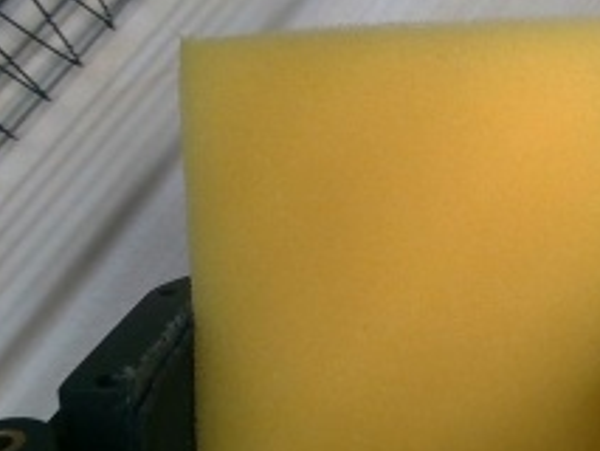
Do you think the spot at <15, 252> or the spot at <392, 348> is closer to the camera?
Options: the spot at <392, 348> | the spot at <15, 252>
the spot at <392, 348>
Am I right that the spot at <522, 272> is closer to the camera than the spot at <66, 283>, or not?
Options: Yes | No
Yes
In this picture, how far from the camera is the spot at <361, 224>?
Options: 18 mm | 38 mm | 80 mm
80 mm
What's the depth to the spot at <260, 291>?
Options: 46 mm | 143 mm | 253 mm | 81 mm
81 mm
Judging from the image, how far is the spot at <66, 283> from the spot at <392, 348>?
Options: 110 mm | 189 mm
110 mm
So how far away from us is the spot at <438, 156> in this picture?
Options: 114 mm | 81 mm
81 mm
